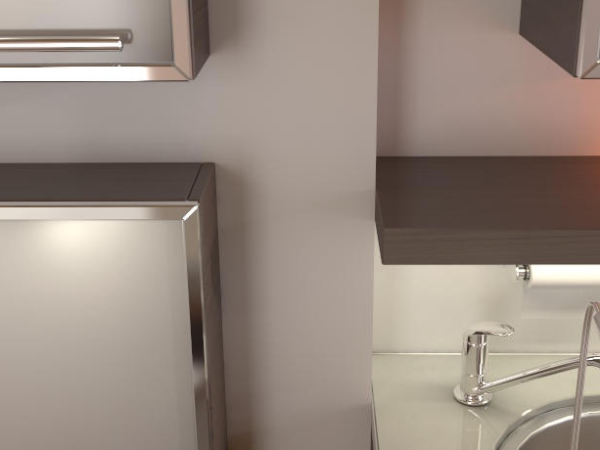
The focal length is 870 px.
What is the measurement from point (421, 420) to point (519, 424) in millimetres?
149

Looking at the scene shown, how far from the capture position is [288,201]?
123 centimetres

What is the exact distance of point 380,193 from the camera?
1.21m

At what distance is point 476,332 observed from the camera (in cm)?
130

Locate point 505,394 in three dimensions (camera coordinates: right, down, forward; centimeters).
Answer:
(32, 27, 138)

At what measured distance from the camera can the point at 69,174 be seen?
117cm

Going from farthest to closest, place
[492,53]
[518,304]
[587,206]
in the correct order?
[518,304] → [492,53] → [587,206]

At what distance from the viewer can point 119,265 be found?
1.10 metres

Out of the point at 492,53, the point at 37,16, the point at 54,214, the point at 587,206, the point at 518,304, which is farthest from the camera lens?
the point at 518,304

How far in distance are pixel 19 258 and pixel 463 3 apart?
28.5 inches

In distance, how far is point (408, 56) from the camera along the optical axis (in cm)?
130

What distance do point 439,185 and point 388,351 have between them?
380 millimetres

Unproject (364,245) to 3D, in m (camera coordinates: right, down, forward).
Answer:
(0.09, 0.03, 1.26)

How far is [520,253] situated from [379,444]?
0.36 metres

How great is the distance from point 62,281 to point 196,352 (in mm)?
194

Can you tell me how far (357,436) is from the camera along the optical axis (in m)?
1.38

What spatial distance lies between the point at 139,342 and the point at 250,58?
404mm

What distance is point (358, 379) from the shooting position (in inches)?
52.8

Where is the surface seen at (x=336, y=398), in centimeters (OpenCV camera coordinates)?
(6, 27, 135)

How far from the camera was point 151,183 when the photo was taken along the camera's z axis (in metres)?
1.13

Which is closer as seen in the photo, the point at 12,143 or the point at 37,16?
the point at 37,16

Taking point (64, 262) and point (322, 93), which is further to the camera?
point (322, 93)

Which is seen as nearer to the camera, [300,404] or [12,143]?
[12,143]
